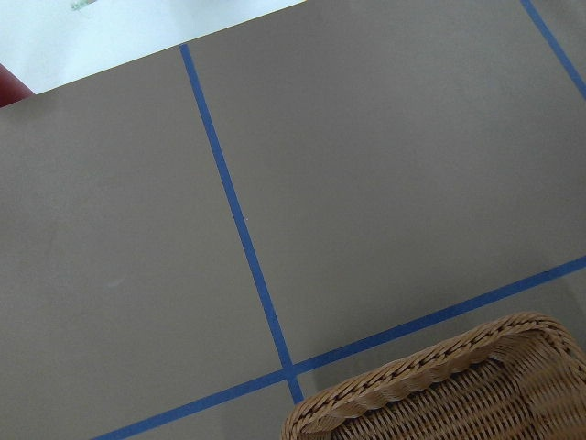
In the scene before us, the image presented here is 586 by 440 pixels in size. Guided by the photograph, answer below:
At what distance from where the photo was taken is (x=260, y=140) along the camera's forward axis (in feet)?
1.633

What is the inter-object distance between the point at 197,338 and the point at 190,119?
0.257 m

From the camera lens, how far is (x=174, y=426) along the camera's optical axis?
410mm

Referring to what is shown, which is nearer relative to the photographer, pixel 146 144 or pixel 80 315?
pixel 80 315

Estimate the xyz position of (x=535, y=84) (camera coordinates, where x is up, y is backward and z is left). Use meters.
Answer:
(0.159, -0.490, -0.280)

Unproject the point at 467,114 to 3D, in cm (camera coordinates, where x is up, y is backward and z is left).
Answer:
(12.3, -48.6, -19.9)

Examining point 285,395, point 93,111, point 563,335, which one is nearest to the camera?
point 563,335

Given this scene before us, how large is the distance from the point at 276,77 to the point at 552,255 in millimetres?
365

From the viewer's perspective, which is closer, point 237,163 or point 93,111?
point 237,163

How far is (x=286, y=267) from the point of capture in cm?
44.9

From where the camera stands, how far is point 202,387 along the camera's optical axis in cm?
41.9

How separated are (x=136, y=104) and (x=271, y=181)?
20.3 cm

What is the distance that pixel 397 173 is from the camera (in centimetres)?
47.1

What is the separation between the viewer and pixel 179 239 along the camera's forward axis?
0.468 m

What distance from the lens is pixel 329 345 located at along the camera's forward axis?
421mm

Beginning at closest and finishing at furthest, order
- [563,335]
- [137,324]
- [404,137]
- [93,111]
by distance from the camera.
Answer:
[563,335] → [137,324] → [404,137] → [93,111]

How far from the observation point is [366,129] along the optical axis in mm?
490

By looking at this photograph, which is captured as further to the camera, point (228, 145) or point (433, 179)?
point (228, 145)

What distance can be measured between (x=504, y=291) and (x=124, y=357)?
38.9 cm

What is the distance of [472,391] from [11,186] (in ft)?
1.803

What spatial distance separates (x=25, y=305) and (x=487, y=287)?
19.18 inches

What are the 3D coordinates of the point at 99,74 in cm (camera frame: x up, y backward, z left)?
(18.9, -54.6, 24.9)

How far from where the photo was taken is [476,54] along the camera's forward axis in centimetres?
50.9
